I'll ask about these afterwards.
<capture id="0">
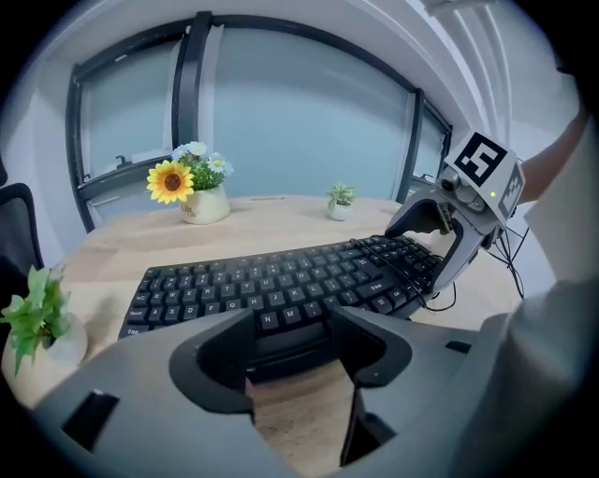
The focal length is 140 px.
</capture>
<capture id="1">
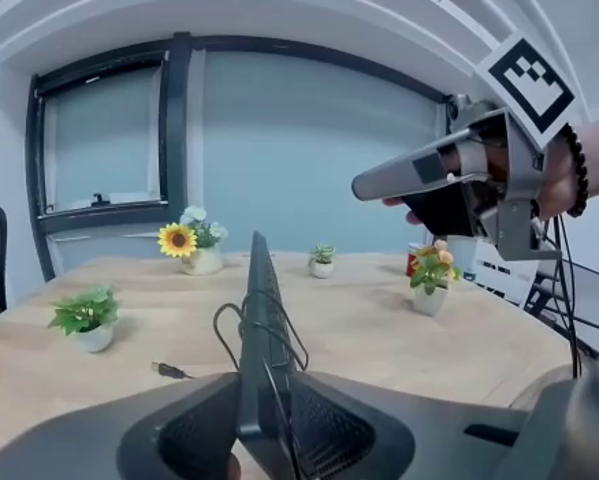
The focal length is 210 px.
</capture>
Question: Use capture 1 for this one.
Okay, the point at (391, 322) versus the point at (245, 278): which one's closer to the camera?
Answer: It's the point at (391, 322).

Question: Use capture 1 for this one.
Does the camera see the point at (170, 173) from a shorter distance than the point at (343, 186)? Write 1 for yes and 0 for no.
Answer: 1

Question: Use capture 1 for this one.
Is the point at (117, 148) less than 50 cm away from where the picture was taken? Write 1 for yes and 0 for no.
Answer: 0

